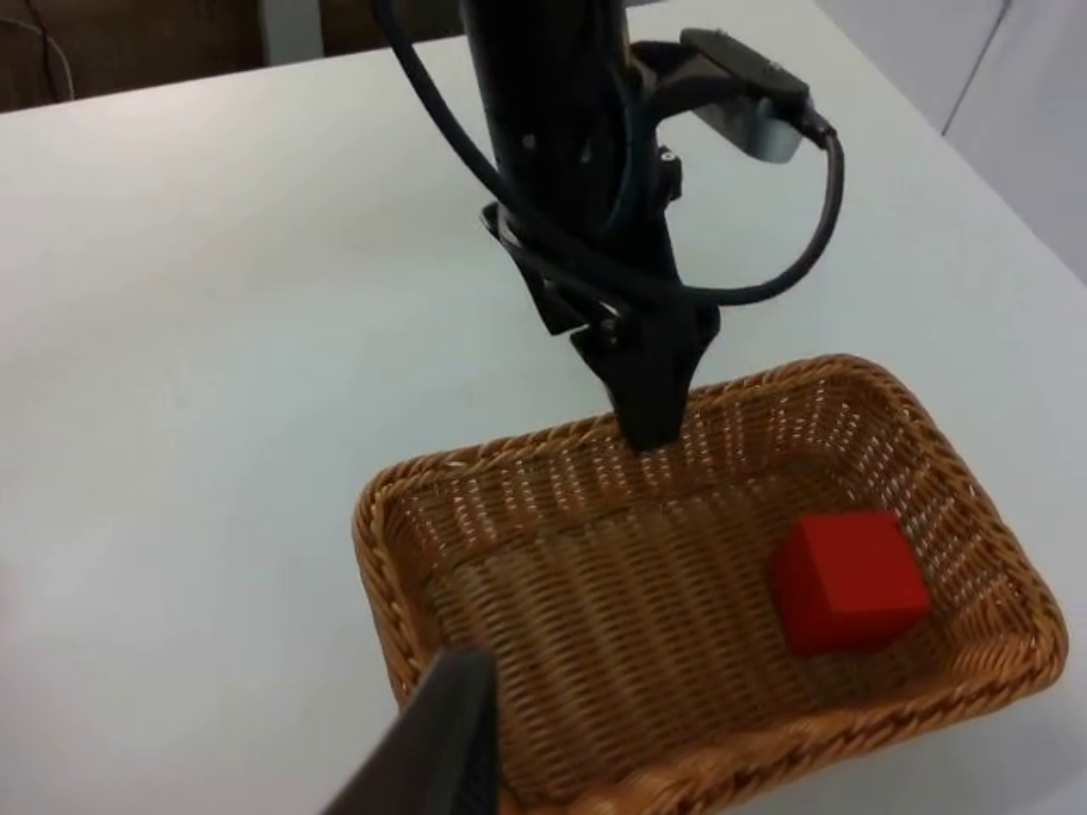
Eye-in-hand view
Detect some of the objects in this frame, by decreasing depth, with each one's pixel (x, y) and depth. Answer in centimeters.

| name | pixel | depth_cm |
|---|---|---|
| brown wicker basket | [620, 601] | 50.9 |
| red cube | [848, 581] | 46.7 |

